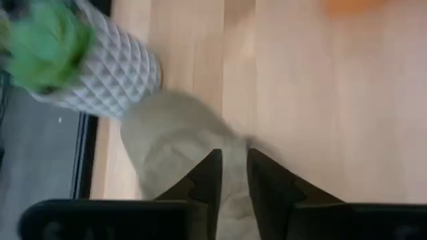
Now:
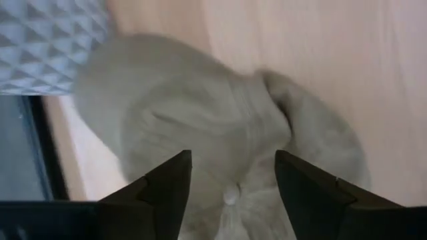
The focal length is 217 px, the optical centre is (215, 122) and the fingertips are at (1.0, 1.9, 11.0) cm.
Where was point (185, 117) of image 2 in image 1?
[190, 154]
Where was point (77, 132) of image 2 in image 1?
[113, 149]
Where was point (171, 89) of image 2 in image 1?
[186, 133]
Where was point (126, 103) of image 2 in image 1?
[156, 135]
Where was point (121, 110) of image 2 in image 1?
[150, 140]
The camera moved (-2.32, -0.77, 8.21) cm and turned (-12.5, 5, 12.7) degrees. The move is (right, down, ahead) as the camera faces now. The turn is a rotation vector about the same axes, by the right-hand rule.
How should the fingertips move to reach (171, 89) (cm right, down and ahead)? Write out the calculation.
Same point in image 1: (186, 133)
Lens distortion: small
Corrected for the turn = (186, 133) rotated by (12.5, -5, -12.7) degrees = (164, 94)
Shift in x = 164 - 171 = -7 px, too small to triangulate
Depth by eye ~ 18.3 cm
Right of the camera = (x - centre x) * depth / focal length = (171 - 215) * 18.3 / 217 = -3.7 cm
Down from the camera = (y - centre y) * depth / focal length = (89 - 122) * 18.3 / 217 = -2.8 cm
From the fingertips = (right, down, depth) - fingertips = (-3.7, -2.8, 18.3) - (1.0, 1.9, 11.0) = (-4.7, -4.7, 7.3) cm
If I closed now, would that point be between the fingertips? no
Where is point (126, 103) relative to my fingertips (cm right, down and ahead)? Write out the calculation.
Same point in image 1: (156, 135)
Lens distortion: small
Corrected for the turn = (156, 135) rotated by (12.5, -5, -12.7) degrees = (134, 103)
Shift in x = 134 - 126 = 8 px, too small to triangulate
Depth by eye ~ 19.4 cm
Right of the camera = (x - centre x) * depth / focal length = (126 - 215) * 19.4 / 217 = -8.0 cm
Down from the camera = (y - centre y) * depth / focal length = (103 - 122) * 19.4 / 217 = -1.7 cm
From the fingertips = (right, down, depth) - fingertips = (-8.0, -1.7, 19.4) - (1.0, 1.9, 11.0) = (-9.0, -3.6, 8.4) cm
If I closed now, would that point be between the fingertips? no
